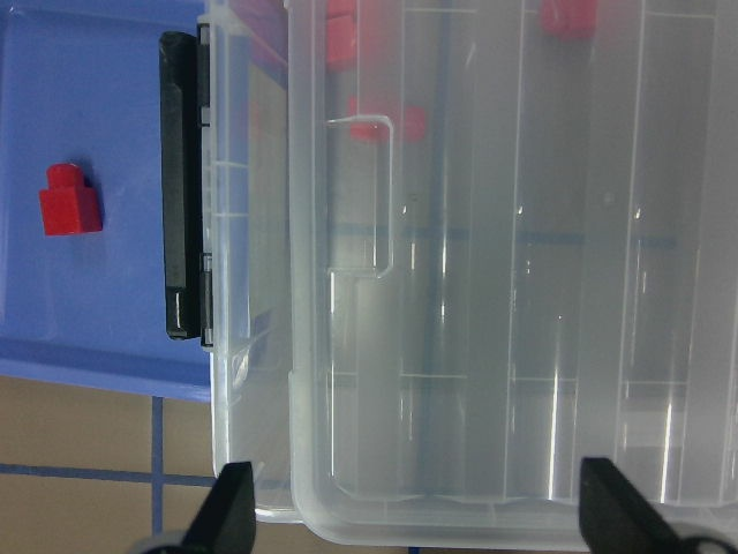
side shift to align with the red block at <70, 210> (cm; use signs: + is right) ... -25.5
forward reach from the jaw tips to the red block at <70, 210> (cm) ... 27.5
the red block at <70, 210> up/down offset (gripper frame) (cm; count down as positive) ... -8.1
